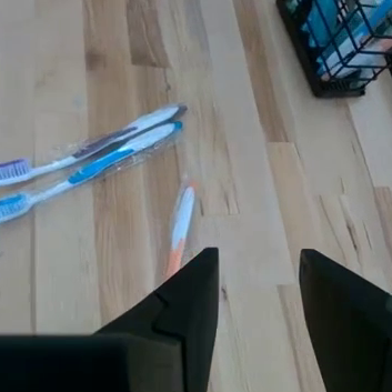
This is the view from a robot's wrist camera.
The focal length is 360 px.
[INFO] L/R of the orange brush at pixel (179, 227) w.r.t. gripper: Left.
[INFO] the orange brush at pixel (179, 227) depth: 31.7 centimetres.
